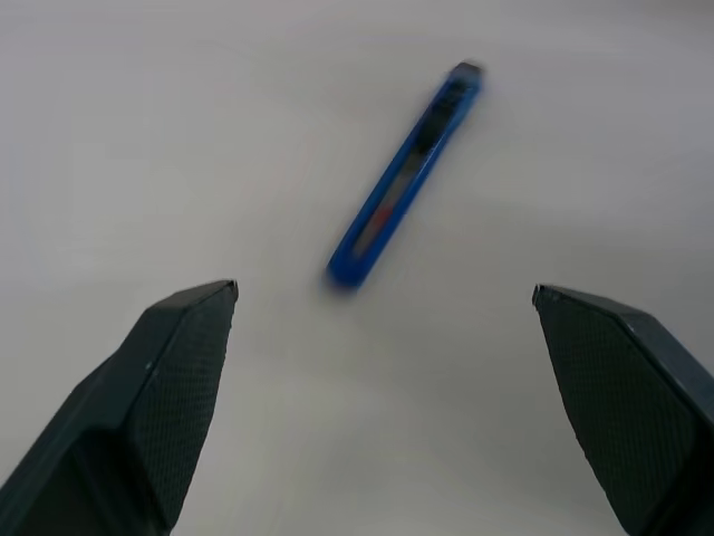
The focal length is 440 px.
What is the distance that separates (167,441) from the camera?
0.217 ft

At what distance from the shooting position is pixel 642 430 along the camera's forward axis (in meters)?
0.065

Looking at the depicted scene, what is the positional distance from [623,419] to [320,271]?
114 mm

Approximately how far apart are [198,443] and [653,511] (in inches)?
2.87

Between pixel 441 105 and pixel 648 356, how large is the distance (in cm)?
14.8

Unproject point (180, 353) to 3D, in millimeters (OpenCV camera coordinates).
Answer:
(-27, 13, 70)

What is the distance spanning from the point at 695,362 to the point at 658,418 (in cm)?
1.1

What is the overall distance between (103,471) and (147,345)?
0.018 metres

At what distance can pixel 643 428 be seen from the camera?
6.5cm

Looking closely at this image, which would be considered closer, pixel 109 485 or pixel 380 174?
pixel 109 485

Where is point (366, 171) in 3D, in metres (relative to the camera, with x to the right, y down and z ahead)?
(0.005, -0.042, 0.188)

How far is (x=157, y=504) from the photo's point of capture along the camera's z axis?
0.064m

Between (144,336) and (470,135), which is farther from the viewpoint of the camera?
(470,135)

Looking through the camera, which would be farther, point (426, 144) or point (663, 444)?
point (426, 144)

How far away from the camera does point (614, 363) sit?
7.2 cm

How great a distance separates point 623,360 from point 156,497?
74 millimetres

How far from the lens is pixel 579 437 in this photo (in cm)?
8.2

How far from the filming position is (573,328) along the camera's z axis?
0.085 m

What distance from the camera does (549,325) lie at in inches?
3.78

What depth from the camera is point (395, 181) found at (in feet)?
0.569

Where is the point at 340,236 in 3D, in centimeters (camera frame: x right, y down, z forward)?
(-0.5, -1.3, 17.4)
